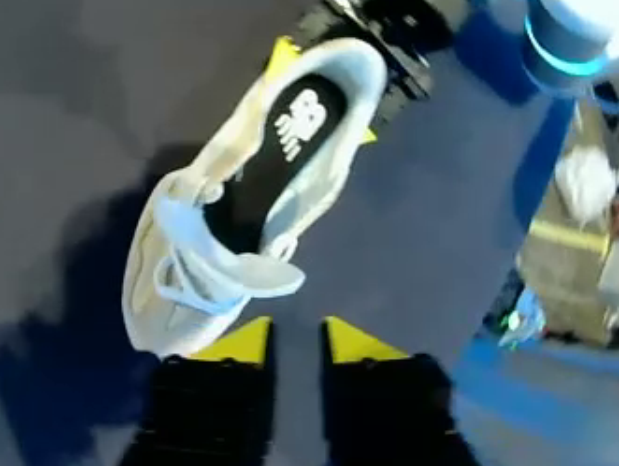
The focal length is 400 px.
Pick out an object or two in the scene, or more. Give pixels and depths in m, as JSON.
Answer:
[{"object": "shoe", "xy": [268, 161], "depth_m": 0.316}]

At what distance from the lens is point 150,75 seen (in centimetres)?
30.7

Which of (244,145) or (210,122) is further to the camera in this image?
(210,122)

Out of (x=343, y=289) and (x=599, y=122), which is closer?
(x=343, y=289)

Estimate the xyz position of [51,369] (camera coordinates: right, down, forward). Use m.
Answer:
(-0.230, 0.135, 0.290)

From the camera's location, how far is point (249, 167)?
31.5 cm

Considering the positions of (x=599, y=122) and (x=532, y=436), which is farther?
(x=599, y=122)

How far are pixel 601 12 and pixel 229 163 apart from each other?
34.4cm

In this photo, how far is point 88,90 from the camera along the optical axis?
0.288 m

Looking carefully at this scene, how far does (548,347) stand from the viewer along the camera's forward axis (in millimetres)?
704

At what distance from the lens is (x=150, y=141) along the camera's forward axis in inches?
12.30

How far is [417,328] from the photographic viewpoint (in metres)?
0.420

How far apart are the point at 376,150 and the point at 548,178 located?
11.87 inches

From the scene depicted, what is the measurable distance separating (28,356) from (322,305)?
285mm

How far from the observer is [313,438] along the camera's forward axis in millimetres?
384

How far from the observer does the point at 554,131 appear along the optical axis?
19.75 inches

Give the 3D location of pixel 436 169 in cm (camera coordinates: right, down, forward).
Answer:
(14.1, -6.7, 41.8)

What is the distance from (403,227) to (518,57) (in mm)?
321
